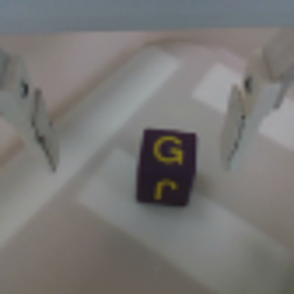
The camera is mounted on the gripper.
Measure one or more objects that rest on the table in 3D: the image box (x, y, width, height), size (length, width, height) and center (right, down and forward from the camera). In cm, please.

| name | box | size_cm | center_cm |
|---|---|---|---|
| dark purple cube | [136, 130, 60, 76] | [3.7, 3.5, 3.7] | [1.1, 1.5, 24.0] |

